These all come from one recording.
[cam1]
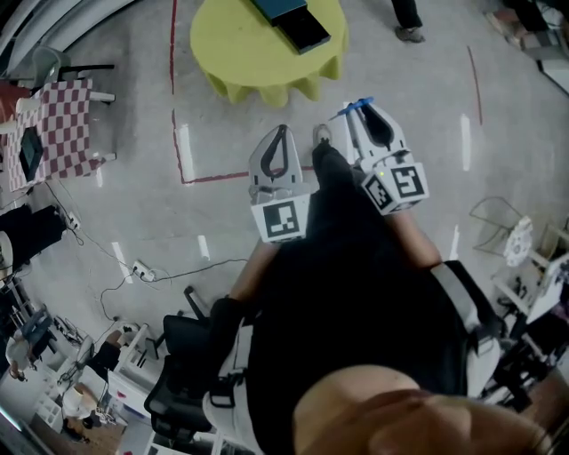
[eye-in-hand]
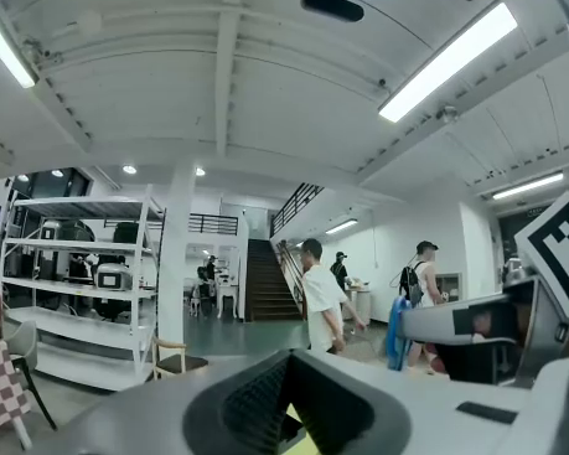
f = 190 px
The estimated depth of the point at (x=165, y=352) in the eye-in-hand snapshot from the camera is 4.7 ft.
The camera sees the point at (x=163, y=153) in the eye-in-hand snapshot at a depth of 6.6 ft.
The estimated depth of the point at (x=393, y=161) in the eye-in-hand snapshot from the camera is 6.9 ft.
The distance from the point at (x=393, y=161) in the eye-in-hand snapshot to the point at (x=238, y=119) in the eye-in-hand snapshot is 6.1 ft.
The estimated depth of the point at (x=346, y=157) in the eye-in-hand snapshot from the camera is 8.0 ft.
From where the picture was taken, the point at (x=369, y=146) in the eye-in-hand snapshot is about 7.1 ft away.
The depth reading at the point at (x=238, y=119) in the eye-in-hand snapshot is 6.3 ft.
